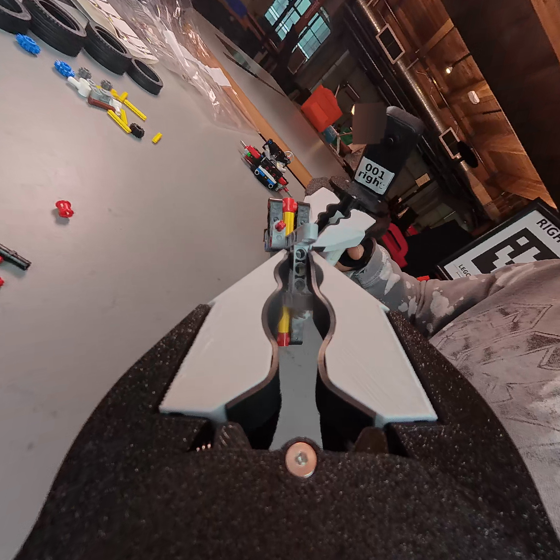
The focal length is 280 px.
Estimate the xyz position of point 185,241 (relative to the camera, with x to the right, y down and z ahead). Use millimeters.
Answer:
(-81, -34, 249)

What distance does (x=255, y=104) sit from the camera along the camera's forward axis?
2.186 ft

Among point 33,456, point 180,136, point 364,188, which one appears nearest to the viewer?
point 33,456

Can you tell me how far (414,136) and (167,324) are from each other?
0.267 meters

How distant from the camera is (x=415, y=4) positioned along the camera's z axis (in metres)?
4.748

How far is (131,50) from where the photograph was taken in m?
0.376

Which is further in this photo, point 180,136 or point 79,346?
point 180,136

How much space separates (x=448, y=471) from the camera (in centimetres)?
5.1

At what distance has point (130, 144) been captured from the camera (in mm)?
273

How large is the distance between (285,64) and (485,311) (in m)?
4.392

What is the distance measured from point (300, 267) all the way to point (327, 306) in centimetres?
4.9

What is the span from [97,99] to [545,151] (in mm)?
5068

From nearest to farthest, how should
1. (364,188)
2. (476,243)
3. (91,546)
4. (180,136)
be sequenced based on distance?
1. (91,546)
2. (364,188)
3. (180,136)
4. (476,243)

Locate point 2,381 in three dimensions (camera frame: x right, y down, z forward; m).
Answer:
(-0.109, 0.040, 0.118)

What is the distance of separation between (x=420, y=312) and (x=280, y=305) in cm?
39.7

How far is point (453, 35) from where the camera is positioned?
451.7cm

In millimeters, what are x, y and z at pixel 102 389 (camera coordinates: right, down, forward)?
(-85, 53, 140)

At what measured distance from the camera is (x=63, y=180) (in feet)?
0.639

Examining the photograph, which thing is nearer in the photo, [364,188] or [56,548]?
[56,548]

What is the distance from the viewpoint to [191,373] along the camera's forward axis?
0.074 meters

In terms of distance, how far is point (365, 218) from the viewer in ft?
0.852

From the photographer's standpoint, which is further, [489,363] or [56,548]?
[489,363]

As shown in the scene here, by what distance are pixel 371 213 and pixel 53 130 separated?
268 millimetres
